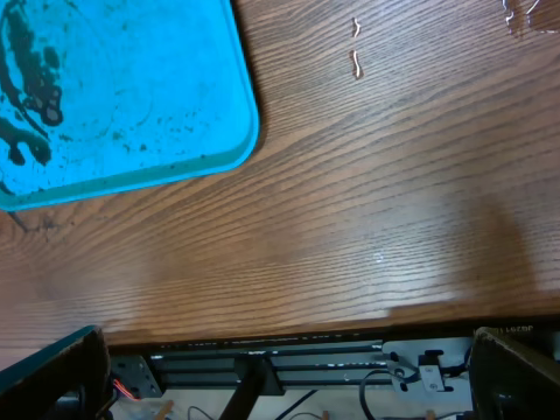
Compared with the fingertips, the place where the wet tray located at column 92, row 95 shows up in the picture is higher.
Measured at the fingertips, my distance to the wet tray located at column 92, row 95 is 377 mm.
